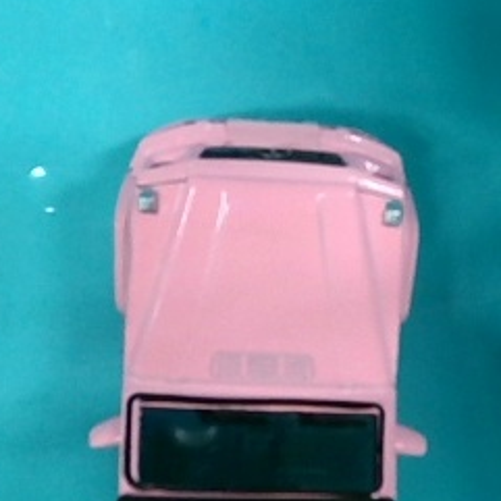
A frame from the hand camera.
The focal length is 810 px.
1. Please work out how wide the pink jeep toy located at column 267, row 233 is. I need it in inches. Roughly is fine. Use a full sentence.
The estimated width of the pink jeep toy located at column 267, row 233 is 2 inches.
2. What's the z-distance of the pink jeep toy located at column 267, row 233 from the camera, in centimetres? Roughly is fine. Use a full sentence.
The range from the camera to the pink jeep toy located at column 267, row 233 is 13 centimetres.
